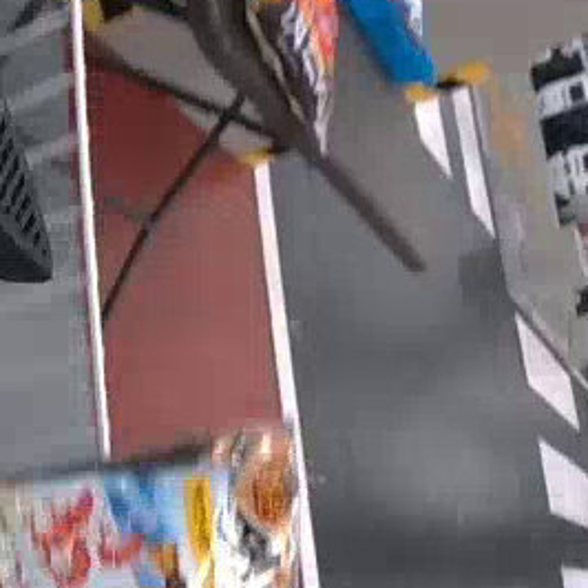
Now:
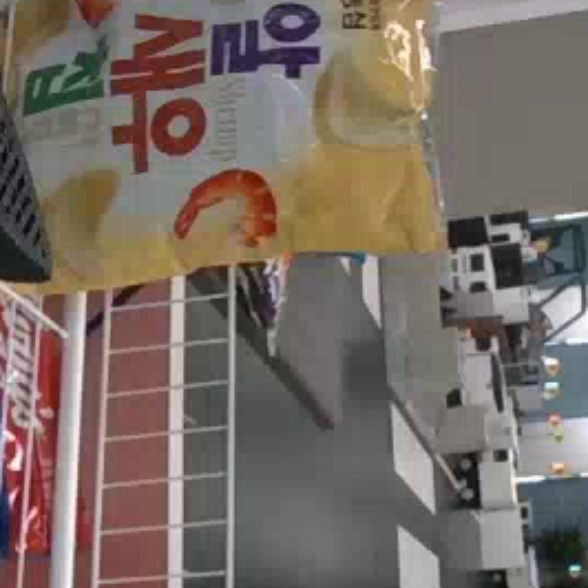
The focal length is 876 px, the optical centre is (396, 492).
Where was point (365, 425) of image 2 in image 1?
[490, 340]
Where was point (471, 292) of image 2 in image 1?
out of view
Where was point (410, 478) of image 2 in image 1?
[547, 393]
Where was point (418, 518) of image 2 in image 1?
[561, 434]
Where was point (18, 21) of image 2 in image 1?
out of view
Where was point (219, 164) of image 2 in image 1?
out of view
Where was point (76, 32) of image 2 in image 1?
out of view
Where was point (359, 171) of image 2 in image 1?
out of view
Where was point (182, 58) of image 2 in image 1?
out of view
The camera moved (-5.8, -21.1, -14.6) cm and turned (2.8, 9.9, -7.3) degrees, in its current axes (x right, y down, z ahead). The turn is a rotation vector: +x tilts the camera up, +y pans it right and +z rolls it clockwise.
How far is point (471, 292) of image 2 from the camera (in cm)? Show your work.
In image 1: out of view, so can't triangulate
Estimated depth: about 798.6 cm
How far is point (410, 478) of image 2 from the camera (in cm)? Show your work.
In image 1: (547, 393)
Lens distortion: small
With the camera's turn undone = (547, 393) rotated by (-2.8, -9.9, 7.3) degrees = (403, 447)
Shift in y = 447 - 478 = -31 px
Pixels from centre = 447 - 492 = -45 px
Depth = (focal length * move down - pixels from centre * move ahead) / shift = (876 * (-21.1) - (-45) * (-14.6)) / (-31) = (-18483.6 - 657) / (-31) = -19140.6 / (-31) = 617.4 cm
